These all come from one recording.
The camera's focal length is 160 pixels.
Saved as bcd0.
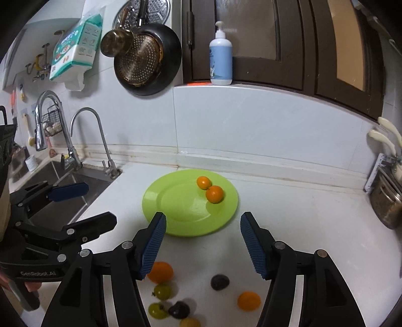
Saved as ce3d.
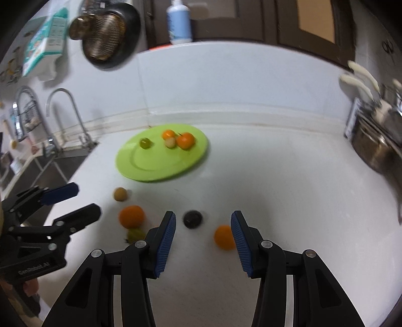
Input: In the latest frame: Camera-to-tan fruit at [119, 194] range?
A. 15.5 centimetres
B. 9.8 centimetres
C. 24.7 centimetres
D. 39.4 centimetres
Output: C
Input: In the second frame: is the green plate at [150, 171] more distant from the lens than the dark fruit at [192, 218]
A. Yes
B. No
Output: A
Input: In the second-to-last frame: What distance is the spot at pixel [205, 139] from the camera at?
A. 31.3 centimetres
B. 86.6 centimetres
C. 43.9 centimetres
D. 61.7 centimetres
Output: C
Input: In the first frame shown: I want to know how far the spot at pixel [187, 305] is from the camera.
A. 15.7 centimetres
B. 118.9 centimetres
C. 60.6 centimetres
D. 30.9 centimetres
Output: A
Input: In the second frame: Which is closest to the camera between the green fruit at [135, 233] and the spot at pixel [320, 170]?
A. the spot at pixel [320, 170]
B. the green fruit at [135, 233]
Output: B
